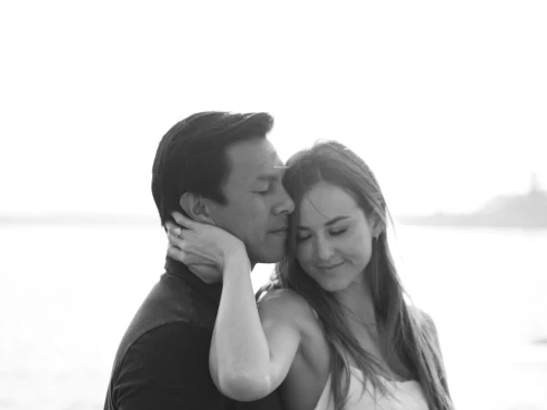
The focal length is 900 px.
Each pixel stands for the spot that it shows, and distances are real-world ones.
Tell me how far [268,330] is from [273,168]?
1.63 feet

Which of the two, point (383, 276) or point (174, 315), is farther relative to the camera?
point (383, 276)

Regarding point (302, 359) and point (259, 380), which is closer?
point (259, 380)

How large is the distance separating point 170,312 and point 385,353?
1.02 m

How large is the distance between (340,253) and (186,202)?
0.60 m

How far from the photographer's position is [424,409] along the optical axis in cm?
296

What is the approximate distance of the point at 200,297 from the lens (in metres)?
2.54

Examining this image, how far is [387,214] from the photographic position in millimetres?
3221

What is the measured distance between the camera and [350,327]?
3.10 meters

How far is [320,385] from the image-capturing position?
113 inches

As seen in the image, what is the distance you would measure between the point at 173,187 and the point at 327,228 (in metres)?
0.58

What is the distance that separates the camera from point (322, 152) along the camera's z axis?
3.05 meters

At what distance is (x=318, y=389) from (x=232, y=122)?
0.90 meters

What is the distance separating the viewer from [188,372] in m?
2.29

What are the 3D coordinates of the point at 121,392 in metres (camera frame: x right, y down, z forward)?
(-0.39, 0.48, 2.30)

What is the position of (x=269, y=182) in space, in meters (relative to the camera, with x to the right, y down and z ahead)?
(-0.01, -0.07, 2.75)

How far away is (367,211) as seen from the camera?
3.10 metres

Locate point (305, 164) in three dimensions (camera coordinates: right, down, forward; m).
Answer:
(0.11, -0.14, 3.03)

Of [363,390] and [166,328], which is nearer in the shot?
[166,328]

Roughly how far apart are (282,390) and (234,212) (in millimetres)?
581

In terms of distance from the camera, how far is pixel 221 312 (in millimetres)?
2404
